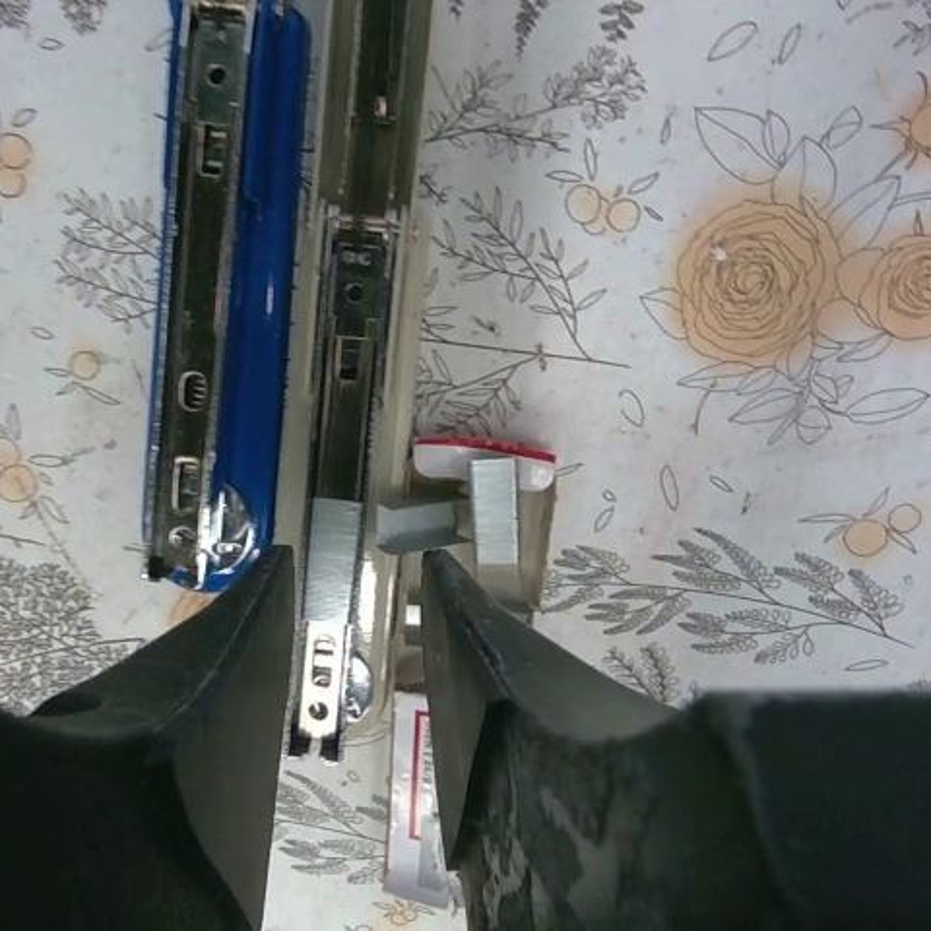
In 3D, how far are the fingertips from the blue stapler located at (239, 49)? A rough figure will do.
12 centimeters
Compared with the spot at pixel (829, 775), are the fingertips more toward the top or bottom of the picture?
top
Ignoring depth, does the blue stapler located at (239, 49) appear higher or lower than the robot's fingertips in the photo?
higher
